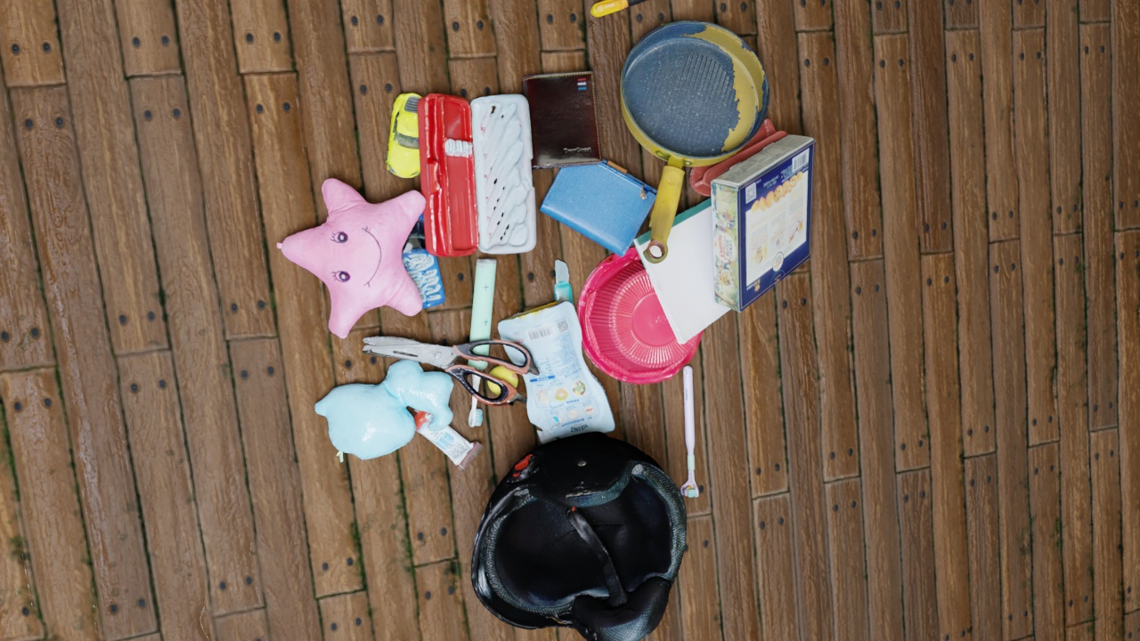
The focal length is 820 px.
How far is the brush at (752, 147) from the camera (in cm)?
112.2
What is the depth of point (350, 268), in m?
0.963
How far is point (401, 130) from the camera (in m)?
1.008
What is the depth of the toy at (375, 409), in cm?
103.4
